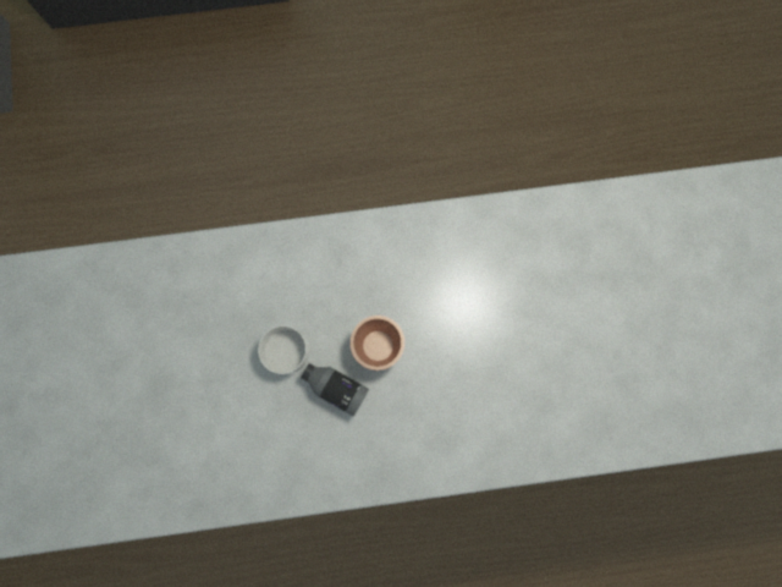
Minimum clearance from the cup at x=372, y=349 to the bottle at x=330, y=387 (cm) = 3.0
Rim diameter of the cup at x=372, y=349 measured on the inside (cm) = 7.9
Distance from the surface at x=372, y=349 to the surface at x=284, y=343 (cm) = 15.2
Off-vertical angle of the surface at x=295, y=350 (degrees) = 90
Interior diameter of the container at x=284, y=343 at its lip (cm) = 7.7
